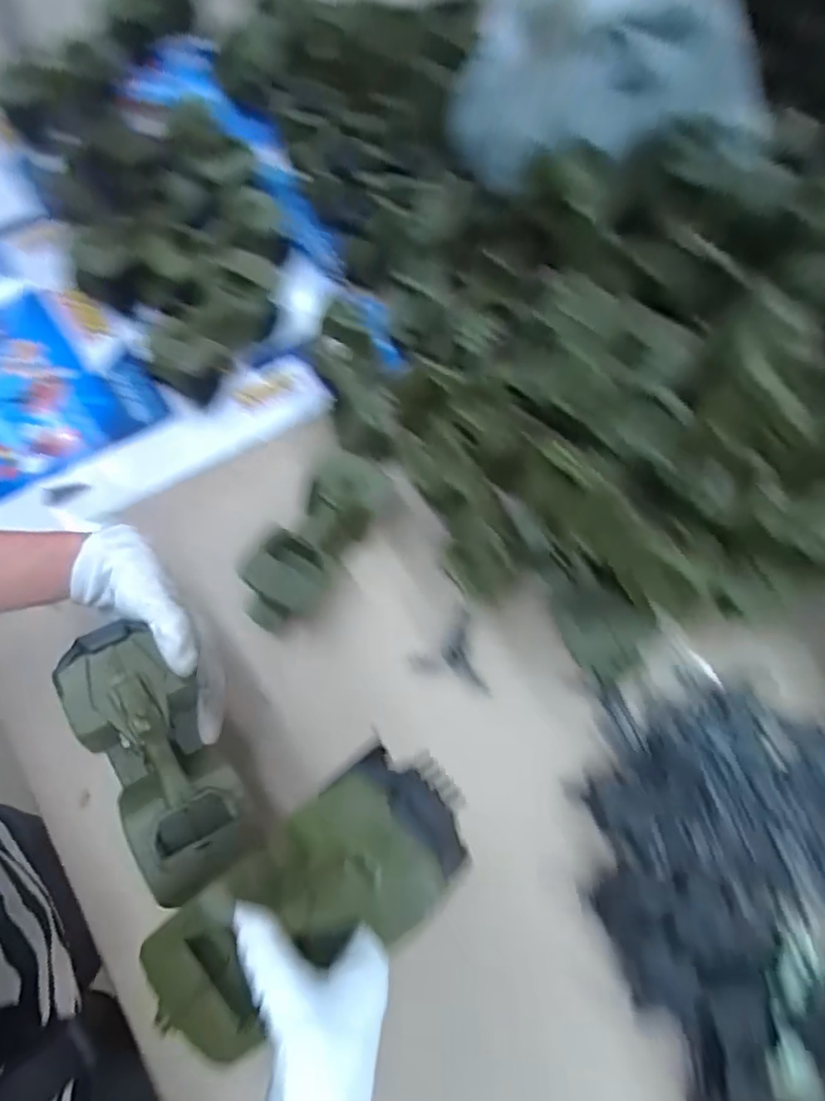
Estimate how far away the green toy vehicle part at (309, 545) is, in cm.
58.8
